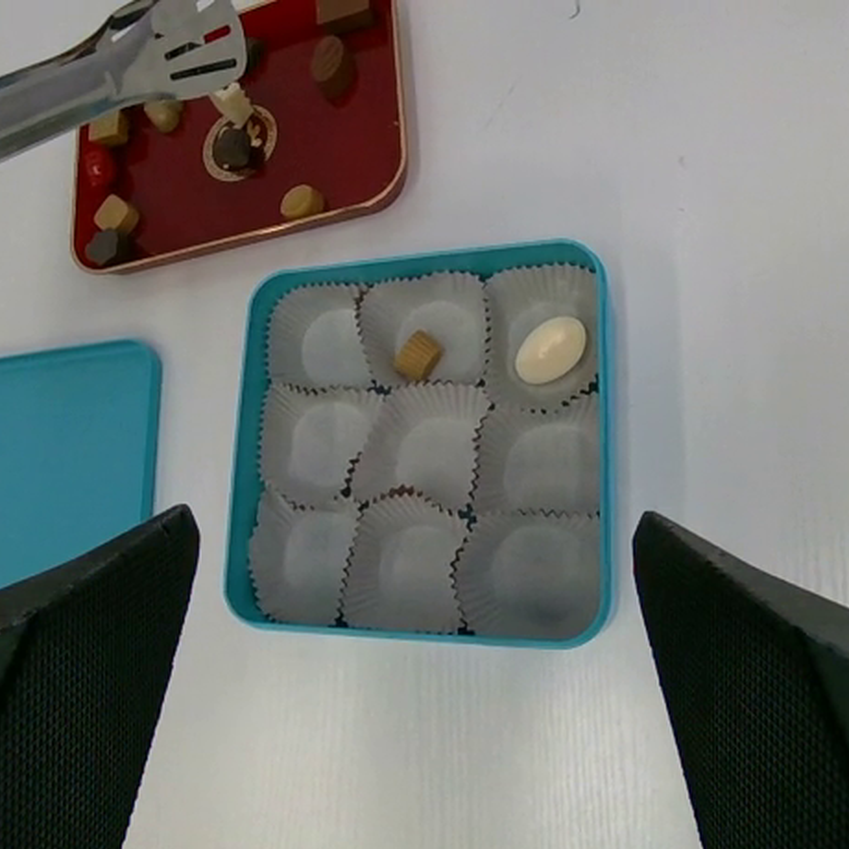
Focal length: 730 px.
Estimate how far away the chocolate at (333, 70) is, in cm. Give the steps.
Physical span ≈ 3.1 cm
Endpoints: (317, 47), (346, 87)
Span in the image = √((346 − 317)² + (87 − 47)²) = 49 px
Depth = focal length × physical span ÷ span in the image = 730 × 3.1 ÷ 49 = 46.2 cm
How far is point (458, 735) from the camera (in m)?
0.36
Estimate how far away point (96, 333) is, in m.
0.48
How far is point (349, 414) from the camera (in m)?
0.39
